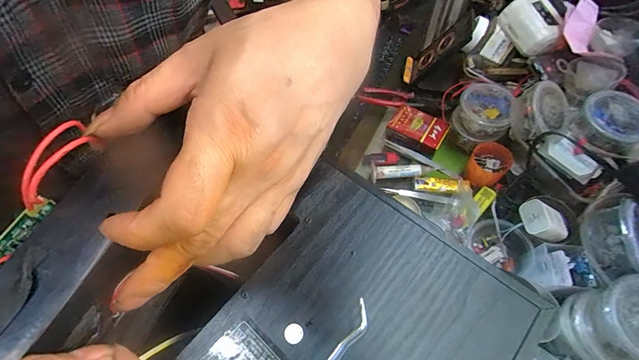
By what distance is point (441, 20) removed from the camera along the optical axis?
0.60m

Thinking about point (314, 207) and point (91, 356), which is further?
point (314, 207)

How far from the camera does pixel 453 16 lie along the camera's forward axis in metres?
0.58

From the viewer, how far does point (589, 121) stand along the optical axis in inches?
16.84

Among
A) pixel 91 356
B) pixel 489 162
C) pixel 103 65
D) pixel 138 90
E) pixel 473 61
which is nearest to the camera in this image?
pixel 91 356

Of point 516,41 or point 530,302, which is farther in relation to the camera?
point 516,41

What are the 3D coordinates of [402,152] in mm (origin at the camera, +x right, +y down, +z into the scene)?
(134, -44, 536)

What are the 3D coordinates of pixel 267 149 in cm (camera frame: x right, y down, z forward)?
(-2.5, -1.4, 15.5)

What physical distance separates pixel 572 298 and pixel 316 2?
0.41 m

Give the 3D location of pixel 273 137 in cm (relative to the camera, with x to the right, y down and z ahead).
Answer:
(-2.2, -2.0, 15.3)

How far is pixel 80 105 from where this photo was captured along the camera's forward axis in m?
0.26

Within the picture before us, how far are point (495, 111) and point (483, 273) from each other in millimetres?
375

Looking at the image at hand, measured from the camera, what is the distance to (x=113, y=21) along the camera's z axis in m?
0.23

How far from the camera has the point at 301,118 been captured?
0.537ft

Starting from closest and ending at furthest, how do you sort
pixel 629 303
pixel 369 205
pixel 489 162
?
1. pixel 369 205
2. pixel 629 303
3. pixel 489 162

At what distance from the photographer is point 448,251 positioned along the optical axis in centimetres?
19.7

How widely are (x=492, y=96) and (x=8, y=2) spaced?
21.22 inches

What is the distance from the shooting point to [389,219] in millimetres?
210

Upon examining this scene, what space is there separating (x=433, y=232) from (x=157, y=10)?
24.4 centimetres

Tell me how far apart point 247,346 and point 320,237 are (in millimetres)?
74

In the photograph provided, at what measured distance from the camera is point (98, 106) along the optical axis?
26.7 centimetres

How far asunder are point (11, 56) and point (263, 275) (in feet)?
0.65

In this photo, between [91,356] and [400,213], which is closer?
[91,356]
